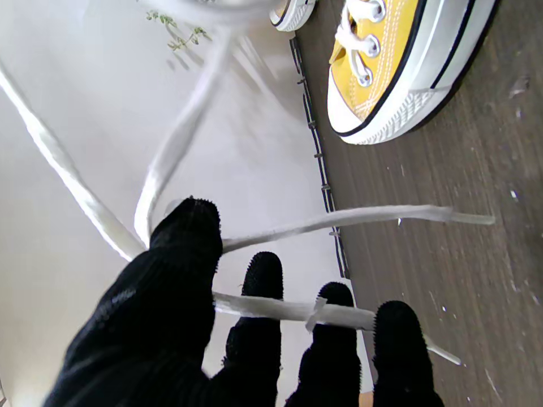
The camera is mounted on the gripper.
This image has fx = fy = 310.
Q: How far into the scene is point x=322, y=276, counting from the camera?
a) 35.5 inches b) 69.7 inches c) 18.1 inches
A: c) 18.1 inches
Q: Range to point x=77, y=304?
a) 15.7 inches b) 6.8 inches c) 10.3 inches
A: a) 15.7 inches
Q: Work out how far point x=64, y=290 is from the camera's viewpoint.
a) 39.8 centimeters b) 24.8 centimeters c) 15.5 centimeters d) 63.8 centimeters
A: a) 39.8 centimeters
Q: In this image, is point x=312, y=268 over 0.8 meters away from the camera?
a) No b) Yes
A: a) No
